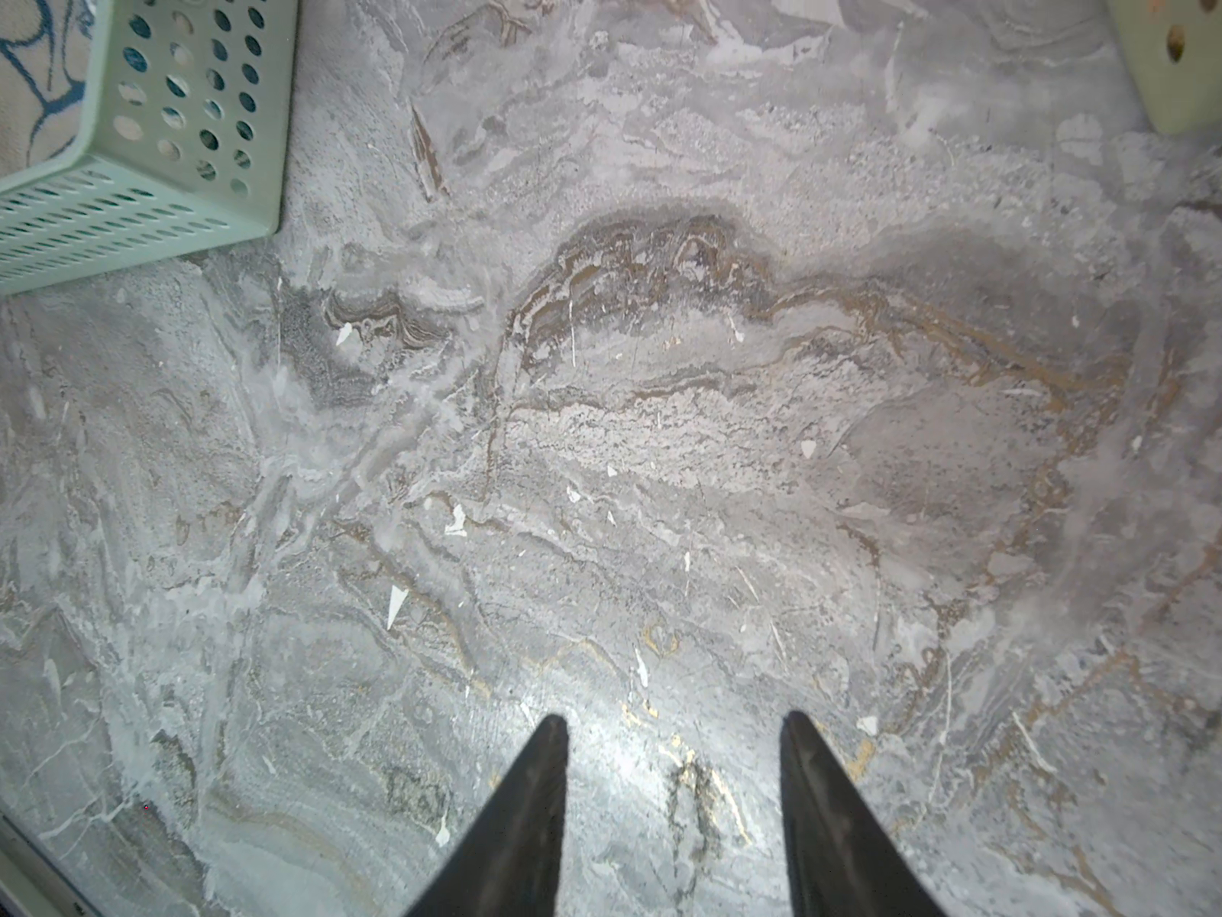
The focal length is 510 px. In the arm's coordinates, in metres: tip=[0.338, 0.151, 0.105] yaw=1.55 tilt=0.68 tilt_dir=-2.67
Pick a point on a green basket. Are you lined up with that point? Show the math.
Green basket: at (165, 183)
Going straight down, the gripper lands at: (762, 635)
Gap right in the picture ≈ -0.258 m
Gap up in the picture ≈ 0.182 m
Picture right, in the arm's axes = (cos(yaw), sin(yaw)) = (cos(1.55), sin(1.55)) = (0.021, 1.000)
Picture up, in the arm's axes = (-sin(yaw), cos(yaw)) = (-1.000, 0.021)
Move = gap right × picture right + gap up × picture up = -0.258 × (0.021, 1.000) + 0.182 × (-1.000, 0.021) = (-0.187, -0.254) m
Goal = tip + move = (0.338, 0.151) + (-0.187, -0.254) = (0.151, -0.103) m
Distance to move = √((-0.187)² + (-0.254)²) = 0.315 m
Lined up (within 0.02 m)? 0.315 ≥ 0.02, so no
